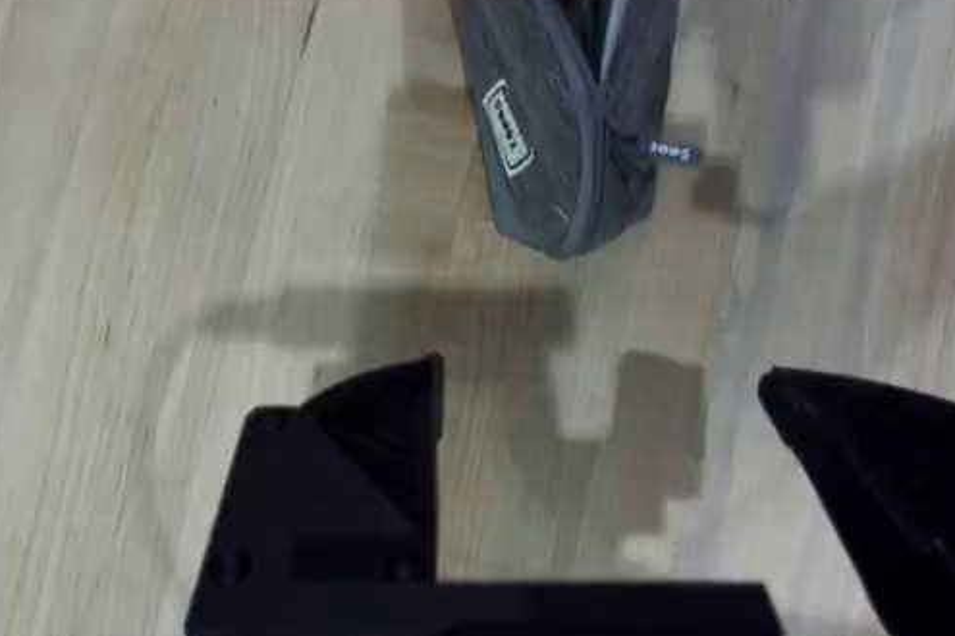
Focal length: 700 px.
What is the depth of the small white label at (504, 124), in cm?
31.4
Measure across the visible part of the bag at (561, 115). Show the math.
Physical size ≈ 8.2 cm
Edge pixels: (478, 125), (664, 104)
Size in the image = √((664 − 478)² + (125 − 104)²) = 187 px
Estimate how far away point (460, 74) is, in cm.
34.8
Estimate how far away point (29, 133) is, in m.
0.336
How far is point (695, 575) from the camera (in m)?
0.337
